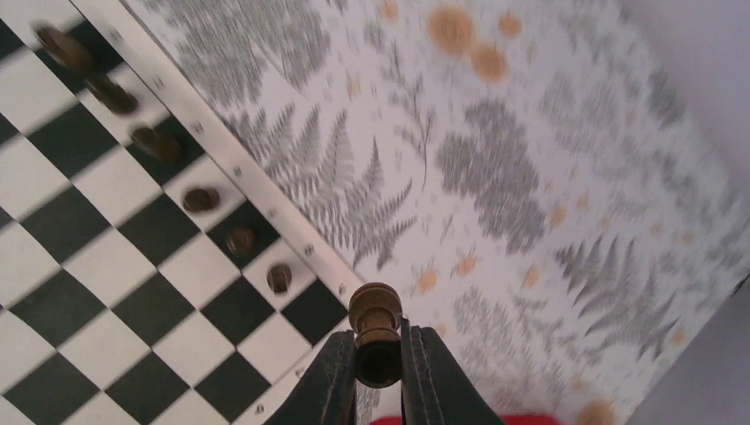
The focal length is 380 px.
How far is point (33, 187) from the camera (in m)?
0.228
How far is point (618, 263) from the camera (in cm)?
34.4
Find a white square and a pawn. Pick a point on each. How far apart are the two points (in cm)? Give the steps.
White square: pixel (199, 269), depth ≈ 25.3 cm
Pawn: pixel (120, 102), depth ≈ 22.1 cm
Gap in the image plane ≈ 10.8 cm
Depth gap = 25.3 - 22.1 = 3.2 cm
Distance = √(gap in the image plane² + depth gap²) = √(10.8² + 3.2²) = 11.3 cm
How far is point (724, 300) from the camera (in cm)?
37.7
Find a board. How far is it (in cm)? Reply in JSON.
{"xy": [152, 336], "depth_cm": 24.6}
